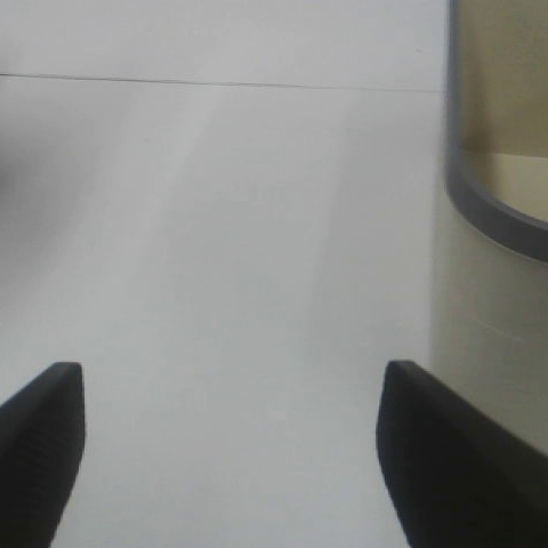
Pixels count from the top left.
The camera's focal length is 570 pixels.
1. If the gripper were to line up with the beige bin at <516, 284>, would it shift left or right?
Right.
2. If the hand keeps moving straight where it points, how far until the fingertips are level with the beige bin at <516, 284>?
Approx. 5.1 in.
